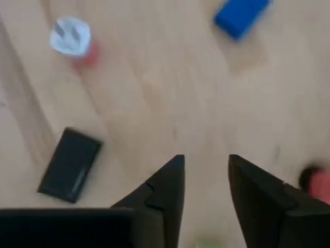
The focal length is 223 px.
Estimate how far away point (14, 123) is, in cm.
20.7
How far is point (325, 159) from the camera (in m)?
0.257
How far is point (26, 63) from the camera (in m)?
0.210
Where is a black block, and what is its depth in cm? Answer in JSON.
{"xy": [70, 165], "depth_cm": 19.9}
